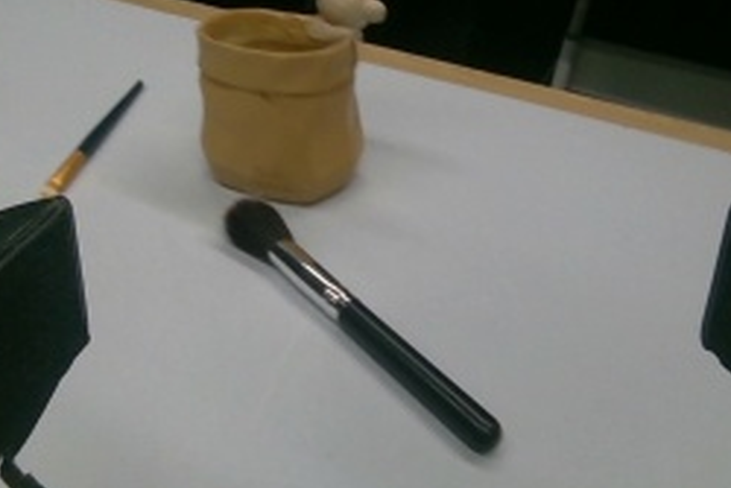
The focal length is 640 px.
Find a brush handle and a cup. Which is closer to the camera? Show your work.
Brush handle: at (460, 413), depth ≈ 20.2 cm
Cup: at (279, 130), depth ≈ 29.6 cm
Depths: 20.2 < 29.6
Answer: brush handle
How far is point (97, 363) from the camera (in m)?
0.23
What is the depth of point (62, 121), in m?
0.38
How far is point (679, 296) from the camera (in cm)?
27.7
